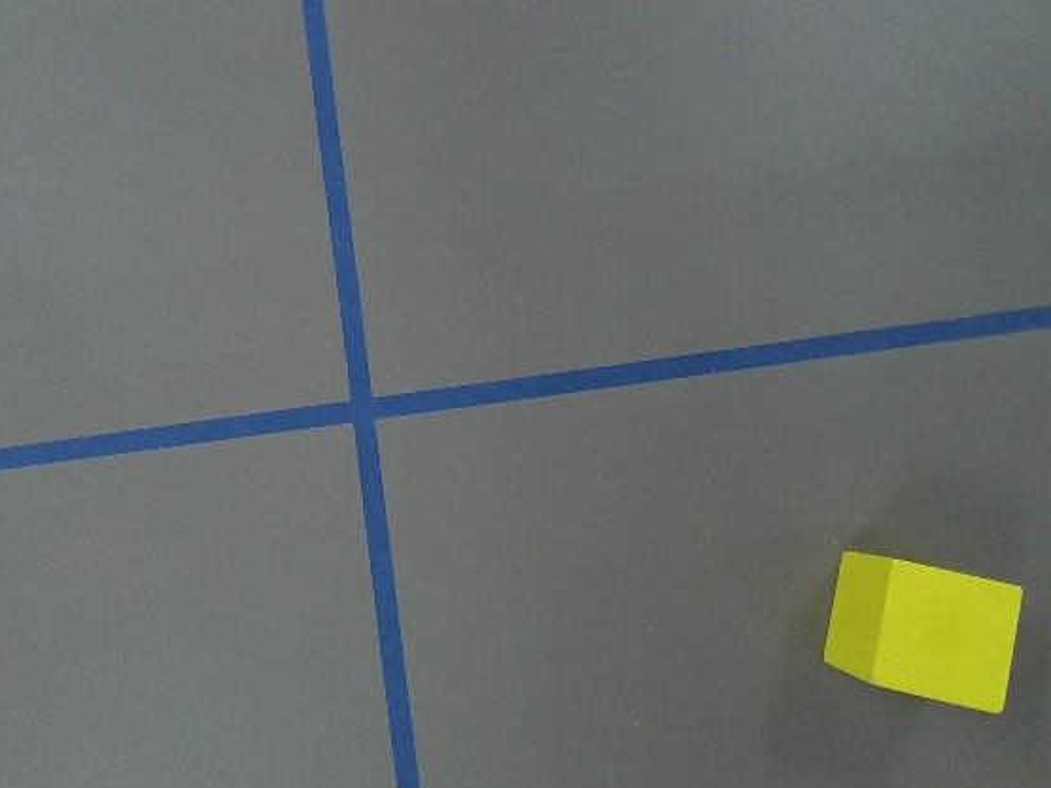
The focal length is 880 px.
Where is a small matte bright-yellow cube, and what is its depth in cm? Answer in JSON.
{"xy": [919, 630], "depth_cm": 33.8}
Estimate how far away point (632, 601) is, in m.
0.390
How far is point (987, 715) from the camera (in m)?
0.380
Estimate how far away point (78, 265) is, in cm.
41.4
